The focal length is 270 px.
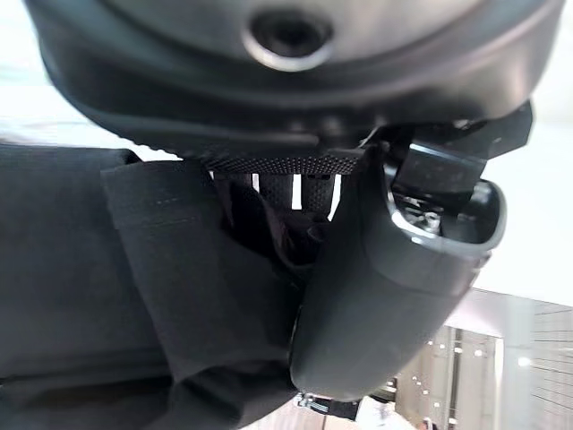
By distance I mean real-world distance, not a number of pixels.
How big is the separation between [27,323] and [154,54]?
0.125 meters

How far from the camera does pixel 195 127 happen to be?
6.1cm

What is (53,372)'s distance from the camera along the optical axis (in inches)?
4.30

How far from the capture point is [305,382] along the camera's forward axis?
97mm

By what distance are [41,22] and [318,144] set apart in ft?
0.197

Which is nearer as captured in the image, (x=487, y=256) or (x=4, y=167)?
(x=487, y=256)

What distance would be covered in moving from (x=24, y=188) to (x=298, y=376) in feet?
0.452

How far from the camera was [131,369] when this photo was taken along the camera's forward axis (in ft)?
0.351

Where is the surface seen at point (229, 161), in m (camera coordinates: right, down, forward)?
(-0.024, -0.022, 0.094)

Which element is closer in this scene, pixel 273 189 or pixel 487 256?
pixel 487 256

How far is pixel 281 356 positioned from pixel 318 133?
7.5 cm

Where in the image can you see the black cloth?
(108, 296)

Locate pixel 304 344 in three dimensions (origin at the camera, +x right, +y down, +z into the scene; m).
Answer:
(0.002, 0.039, 0.090)

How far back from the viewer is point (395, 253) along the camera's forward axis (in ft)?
0.200

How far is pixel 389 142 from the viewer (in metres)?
0.066

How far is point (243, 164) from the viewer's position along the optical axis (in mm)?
92

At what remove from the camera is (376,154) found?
65mm
